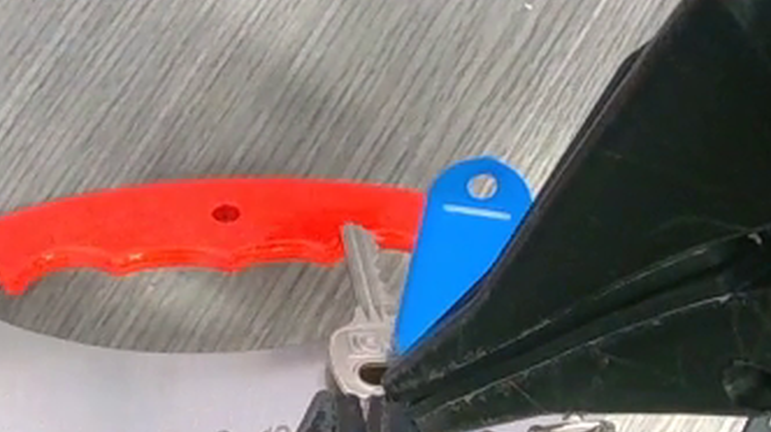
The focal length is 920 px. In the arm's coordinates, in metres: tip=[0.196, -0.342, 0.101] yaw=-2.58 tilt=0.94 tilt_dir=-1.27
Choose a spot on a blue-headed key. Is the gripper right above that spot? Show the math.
Blue-headed key: pixel (456, 242)
Going straight down, the gripper lands at: (272, 371)
Gap right in the image ≈ 0.019 m
Gap up in the image ≈ 0.026 m
Image right, in the arm's axes = (cos(yaw), sin(yaw)) = (cos(-2.58), sin(-2.58)) = (-0.846, -0.533)
Image up, in the arm's axes = (-sin(yaw), cos(yaw)) = (0.533, -0.846)
Move = gap right * image right + gap up * image up = 0.019 * (-0.846, -0.533) + 0.026 * (0.533, -0.846) = (-0.002, -0.032) m
Target = tip + move = (0.196, -0.342) + (-0.002, -0.032) = (0.194, -0.374) m
Length of the move = sqrt((-0.002)^2 + (-0.032)^2) = 0.032 m
Lined up (within 0.02 m)? 0.032 >= 0.02, so no
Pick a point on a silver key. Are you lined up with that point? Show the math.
Silver key: pixel (363, 303)
Going straight down, the gripper lands at: (272, 371)
Gap right in the image ≈ 0.015 m
Gap up in the image ≈ 0.016 m
Image right, in the arm's axes = (cos(yaw), sin(yaw)) = (cos(-2.58), sin(-2.58)) = (-0.846, -0.533)
Image up, in the arm's axes = (-sin(yaw), cos(yaw)) = (0.533, -0.846)
Move = gap right * image right + gap up * image up = 0.015 * (-0.846, -0.533) + 0.016 * (0.533, -0.846) = (-0.004, -0.022) m
Target = tip + move = (0.196, -0.342) + (-0.004, -0.022) = (0.192, -0.364) m
Length of the move = sqrt((-0.004)^2 + (-0.022)^2) = 0.022 m
Lined up (within 0.02 m)? 0.022 >= 0.02, so no
